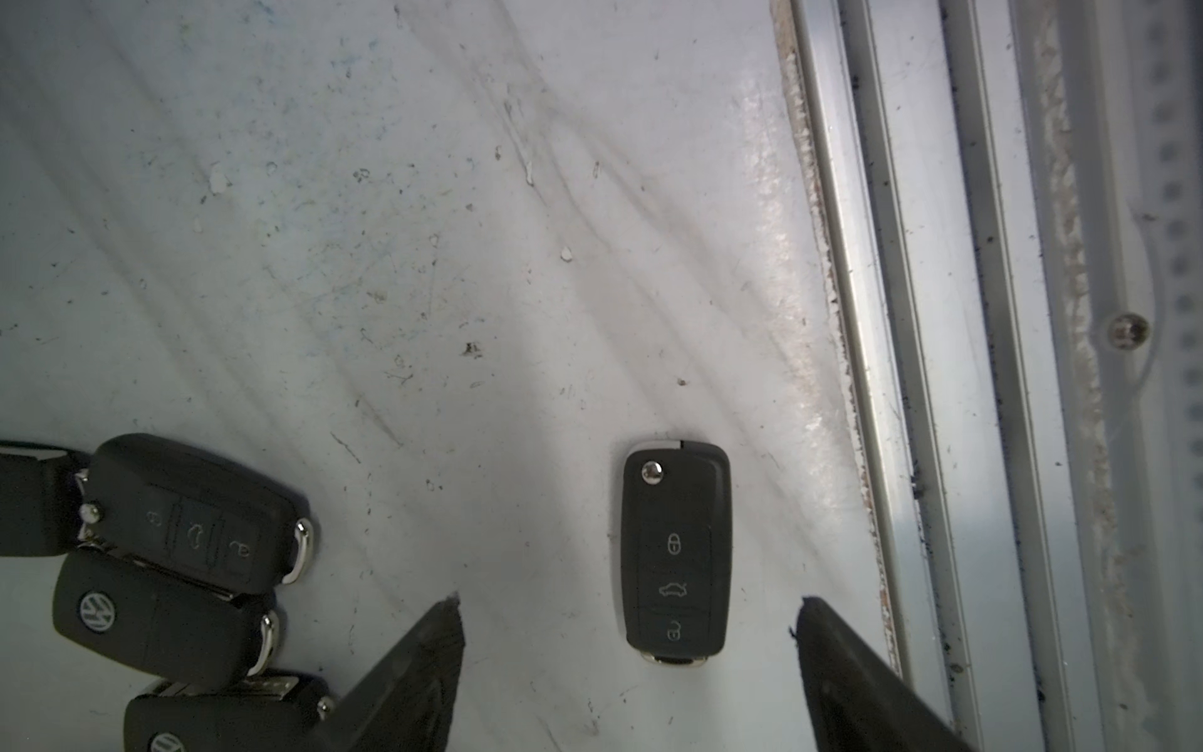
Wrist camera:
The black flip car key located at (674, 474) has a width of 3 cm.
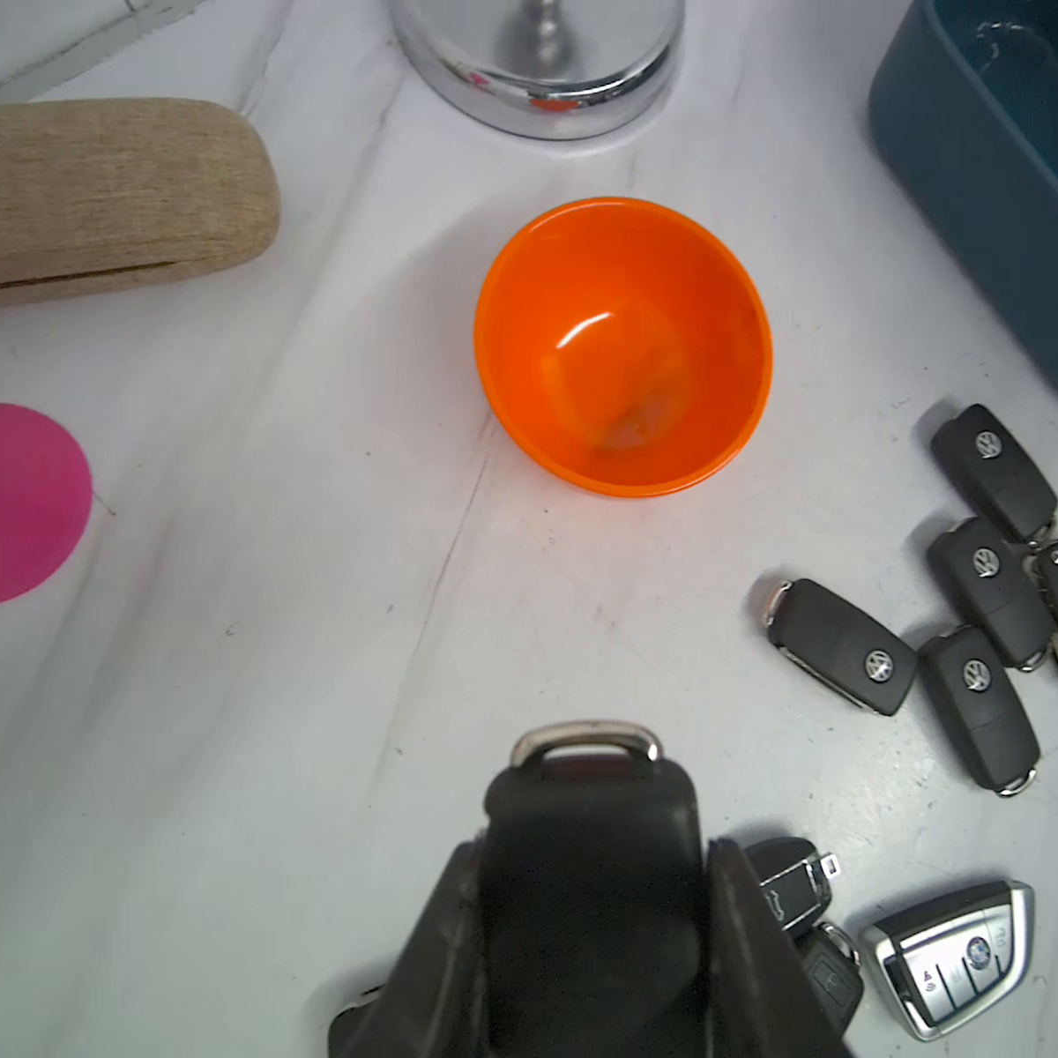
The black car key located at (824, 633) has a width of 3 cm.
